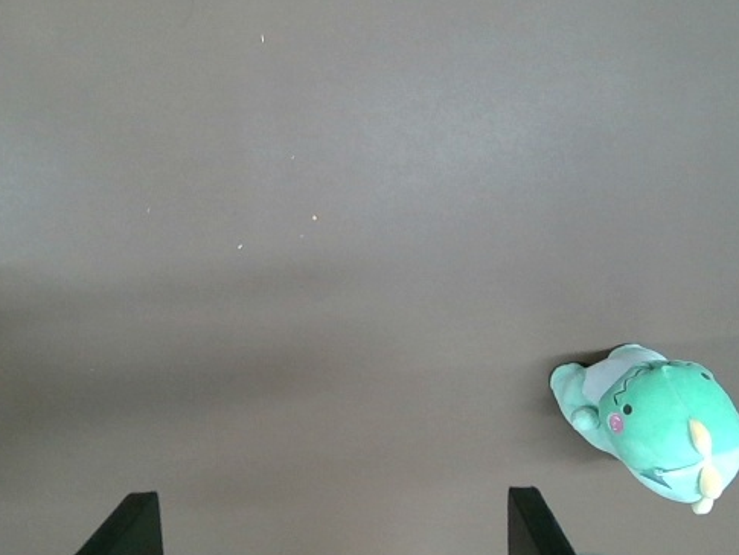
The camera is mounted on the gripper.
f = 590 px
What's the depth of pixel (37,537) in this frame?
63.8 centimetres
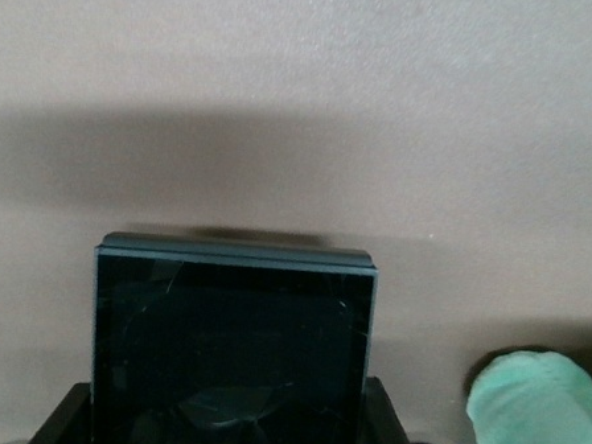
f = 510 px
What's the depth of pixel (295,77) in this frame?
14.6 centimetres
